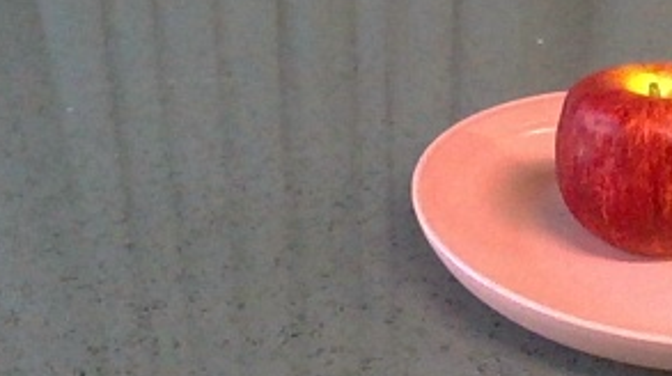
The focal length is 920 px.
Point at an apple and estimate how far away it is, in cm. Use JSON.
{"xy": [652, 157], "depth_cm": 31.0}
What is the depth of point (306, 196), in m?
0.398
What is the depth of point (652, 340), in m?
0.268
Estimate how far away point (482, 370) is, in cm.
29.5
